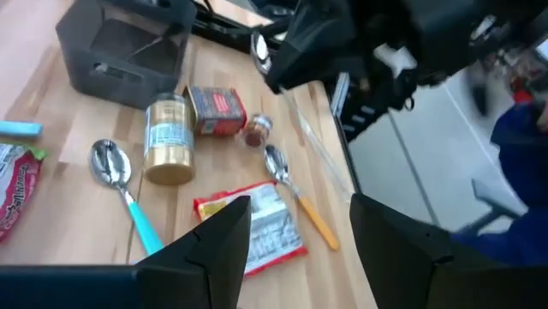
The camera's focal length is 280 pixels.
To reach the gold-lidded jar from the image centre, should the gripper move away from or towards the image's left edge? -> towards
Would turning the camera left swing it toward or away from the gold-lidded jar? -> toward
